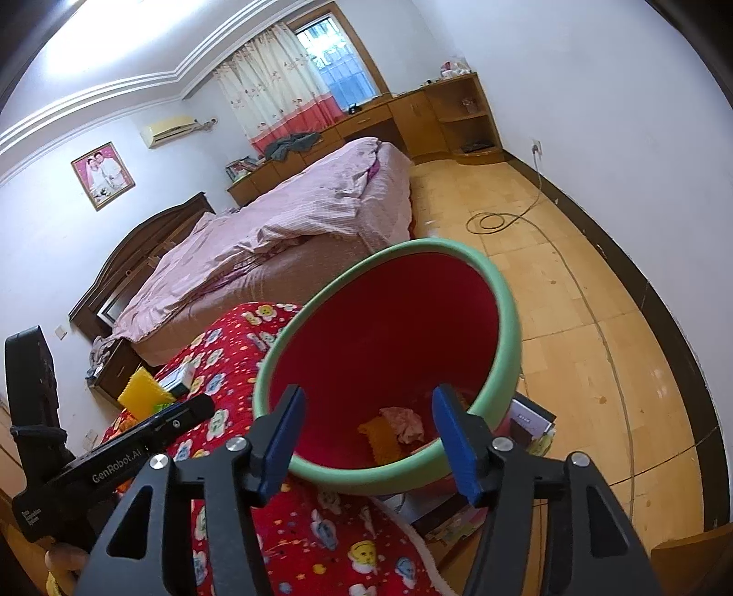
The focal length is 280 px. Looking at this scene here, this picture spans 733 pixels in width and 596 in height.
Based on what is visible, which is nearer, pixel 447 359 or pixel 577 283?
pixel 447 359

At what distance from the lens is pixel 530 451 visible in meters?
0.309

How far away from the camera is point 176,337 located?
127.1 cm

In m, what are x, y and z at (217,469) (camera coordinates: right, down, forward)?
(-0.042, 0.043, 0.063)

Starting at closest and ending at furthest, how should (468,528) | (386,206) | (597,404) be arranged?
(468,528) → (597,404) → (386,206)

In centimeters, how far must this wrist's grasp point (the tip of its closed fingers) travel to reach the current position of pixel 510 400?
9.8

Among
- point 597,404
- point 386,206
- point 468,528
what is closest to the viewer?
point 468,528

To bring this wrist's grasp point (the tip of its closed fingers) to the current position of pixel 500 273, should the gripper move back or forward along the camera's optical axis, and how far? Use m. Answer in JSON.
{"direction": "forward", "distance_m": 0.068}

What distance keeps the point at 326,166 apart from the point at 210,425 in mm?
1710

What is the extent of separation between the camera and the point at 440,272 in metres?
0.278

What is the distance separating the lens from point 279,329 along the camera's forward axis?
0.492 m

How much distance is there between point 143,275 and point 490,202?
276.4cm

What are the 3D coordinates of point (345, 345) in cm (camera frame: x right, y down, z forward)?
(-2.7, 3.4, 35.0)

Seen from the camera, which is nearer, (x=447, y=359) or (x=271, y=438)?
(x=271, y=438)

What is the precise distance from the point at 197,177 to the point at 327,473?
3.723m

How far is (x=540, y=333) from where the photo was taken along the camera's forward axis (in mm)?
771

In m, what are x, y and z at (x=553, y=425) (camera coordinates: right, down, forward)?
(0.287, 0.165, 0.343)

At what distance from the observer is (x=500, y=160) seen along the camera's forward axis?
1.879m

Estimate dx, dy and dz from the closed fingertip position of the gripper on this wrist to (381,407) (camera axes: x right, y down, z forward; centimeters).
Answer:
(2.0, 9.8, 28.3)

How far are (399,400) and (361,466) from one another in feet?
0.403

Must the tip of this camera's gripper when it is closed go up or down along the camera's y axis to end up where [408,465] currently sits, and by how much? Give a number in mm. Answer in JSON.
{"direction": "down", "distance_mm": 49}

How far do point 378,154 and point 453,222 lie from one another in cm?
65.0

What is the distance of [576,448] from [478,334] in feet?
1.701

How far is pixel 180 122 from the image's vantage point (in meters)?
2.241

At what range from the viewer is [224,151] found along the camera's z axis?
3081 millimetres

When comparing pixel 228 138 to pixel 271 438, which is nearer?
pixel 271 438

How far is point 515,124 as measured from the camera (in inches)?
49.82
